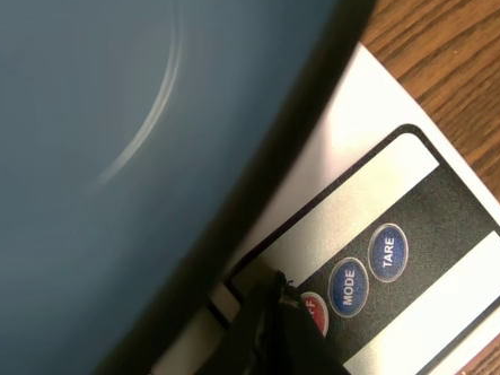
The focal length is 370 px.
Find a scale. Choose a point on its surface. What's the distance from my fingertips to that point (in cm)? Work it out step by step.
Where the fingertips would meet: pixel (275, 302), depth ≈ 9.5 cm
Scale: pixel (404, 254), depth ≈ 10.0 cm
Forward = object depth − fingertip depth = 10.0 − 9.5 = 0.5 cm
Right of the fingertips ≈ 3.5 cm
Down from the fingertips ≈ -1.1 cm
Distance = √(forward² + right² + down²) = √(0.5² + 3.5² + (-1.1)²) = 3.7 cm
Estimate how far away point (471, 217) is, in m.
0.102
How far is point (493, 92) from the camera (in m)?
0.125
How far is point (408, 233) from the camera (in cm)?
10.1
